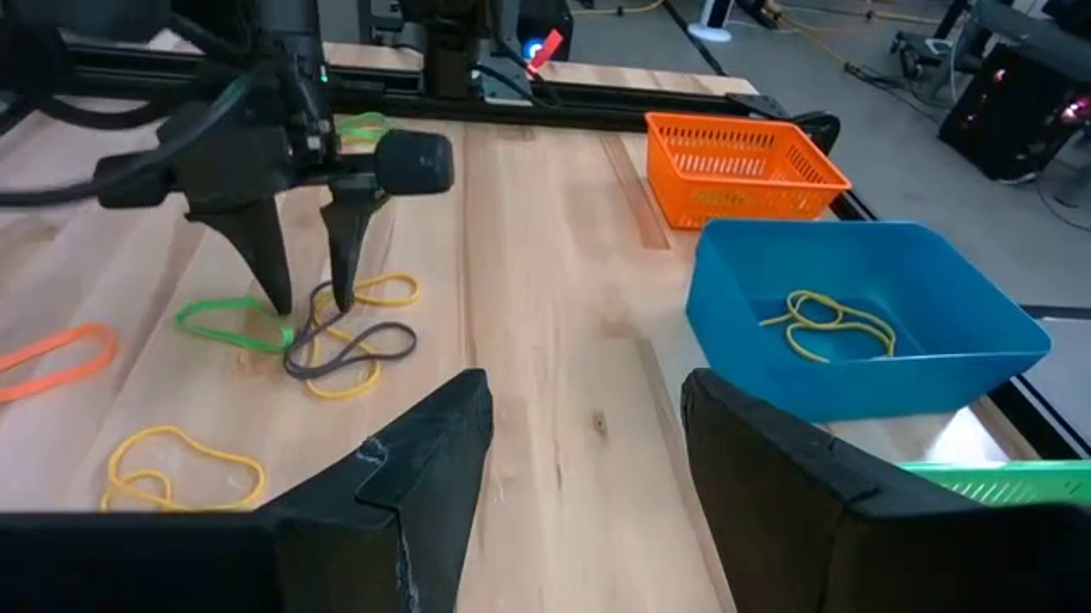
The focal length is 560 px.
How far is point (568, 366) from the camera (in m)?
0.345
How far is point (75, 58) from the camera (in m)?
0.512
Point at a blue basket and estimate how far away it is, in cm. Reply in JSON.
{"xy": [888, 269], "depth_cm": 41.6}
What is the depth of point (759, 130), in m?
0.528
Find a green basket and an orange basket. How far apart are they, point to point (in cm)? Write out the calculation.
Green basket: at (1001, 484), depth ≈ 26.4 cm
Orange basket: at (710, 189), depth ≈ 43.4 cm
Difference in the image plane ≈ 19.7 cm
Depth difference = 43.4 − 26.4 = 17.0 cm
Distance = √(difference in the image plane² + depth difference²) = √(19.7² + 17.0²) = 26.0 cm
